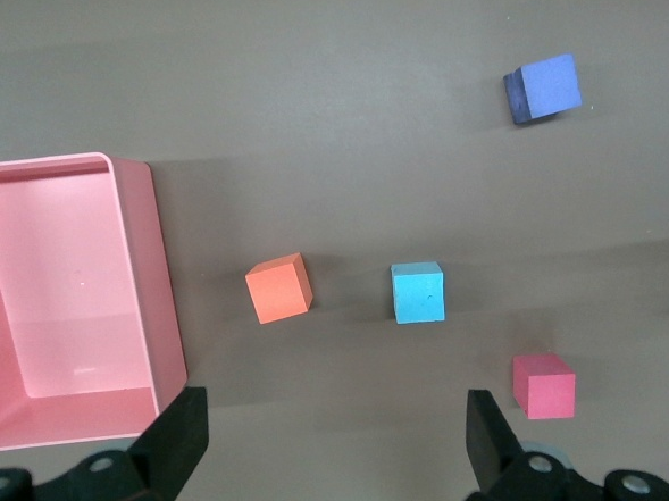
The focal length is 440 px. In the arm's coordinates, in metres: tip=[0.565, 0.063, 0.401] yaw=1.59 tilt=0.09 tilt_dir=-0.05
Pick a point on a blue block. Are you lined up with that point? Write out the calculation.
Blue block: at (543, 89)
Spot straight below the gripper: (361, 223)
Error right in the picture ≈ 0.206 m
Error up in the picture ≈ 0.155 m
Picture right, in the arm's axes = (cos(yaw), sin(yaw)) = (cos(1.59), sin(1.59)) = (-0.019, 1.000)
Picture up, in the arm's axes = (-sin(yaw), cos(yaw)) = (-1.000, -0.019)
Move = error right × picture right + error up × picture up = 0.206 × (-0.019, 1.000) + 0.155 × (-1.000, -0.019) = (-0.159, 0.203) m
New position = tip + move = (0.565, 0.063) + (-0.159, 0.203) = (0.406, 0.266) m
Length of the move = √((-0.159)² + 0.203²) = 0.258 m
Lined up (within 0.02 m)? 0.258 ≥ 0.02, so no
